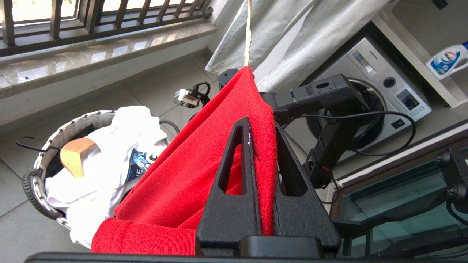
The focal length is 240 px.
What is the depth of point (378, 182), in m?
1.555
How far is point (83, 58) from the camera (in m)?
0.871
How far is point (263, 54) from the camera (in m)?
0.959
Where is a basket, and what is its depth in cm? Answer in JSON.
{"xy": [99, 118], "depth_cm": 74.4}
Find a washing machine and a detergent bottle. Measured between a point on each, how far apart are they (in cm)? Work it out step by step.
Washing machine: pixel (368, 59), depth: about 133.9 cm
Detergent bottle: pixel (444, 61), depth: about 134.9 cm
Gap in the image plane: about 44.5 cm
Depth gap = 134.9 - 133.9 = 1.0 cm
Straight-line distance = sqrt(gap in the image plane^2 + depth gap^2) = sqrt(44.5^2 + 1.0^2) = 44.5 cm
